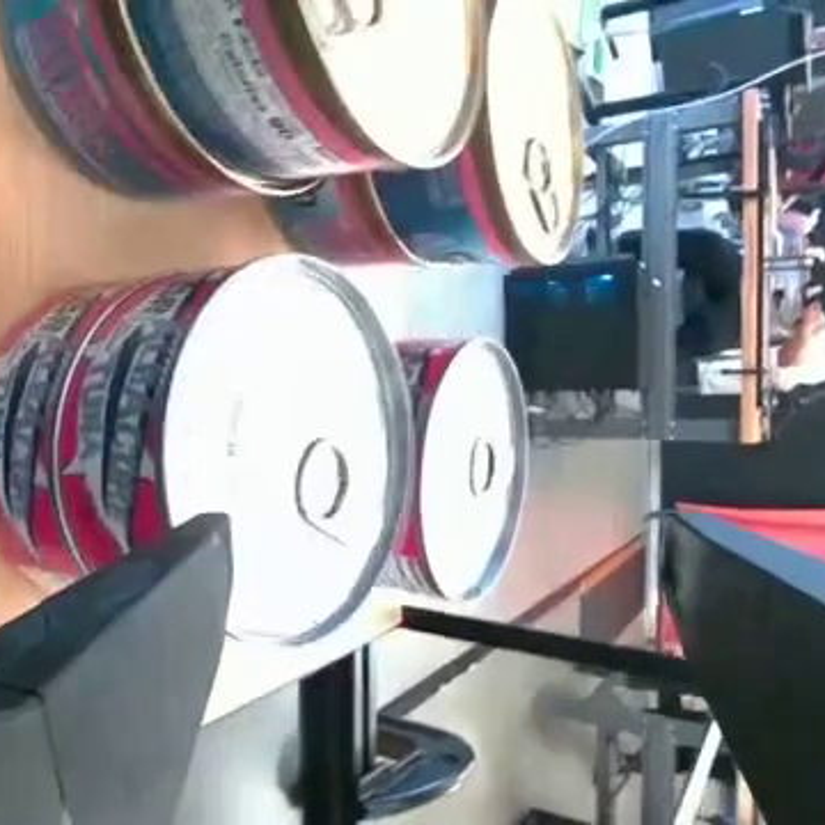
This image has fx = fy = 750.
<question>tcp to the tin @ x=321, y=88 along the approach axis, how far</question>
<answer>63 millimetres</answer>
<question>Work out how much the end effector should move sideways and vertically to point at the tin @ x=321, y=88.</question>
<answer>Left: 23 millimetres; up: 64 millimetres</answer>
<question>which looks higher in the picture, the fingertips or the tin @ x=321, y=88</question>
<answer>The tin @ x=321, y=88</answer>
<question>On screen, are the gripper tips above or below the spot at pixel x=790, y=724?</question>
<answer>Above</answer>
